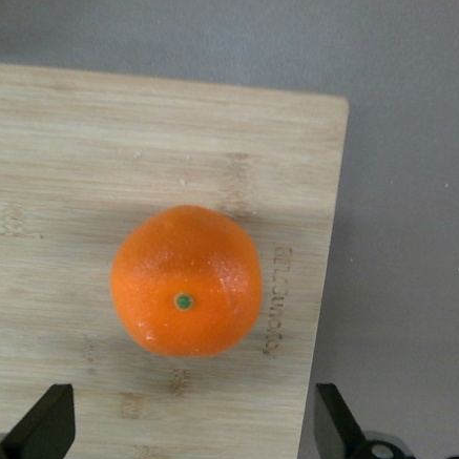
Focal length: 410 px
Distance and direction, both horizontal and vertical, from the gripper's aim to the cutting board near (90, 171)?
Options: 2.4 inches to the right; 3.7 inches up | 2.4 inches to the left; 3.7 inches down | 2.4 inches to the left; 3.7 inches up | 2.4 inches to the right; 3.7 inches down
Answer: 2.4 inches to the left; 3.7 inches up
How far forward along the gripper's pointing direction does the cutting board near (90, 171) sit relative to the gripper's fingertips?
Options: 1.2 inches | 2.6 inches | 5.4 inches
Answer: 2.6 inches
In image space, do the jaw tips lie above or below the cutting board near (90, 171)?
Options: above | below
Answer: below
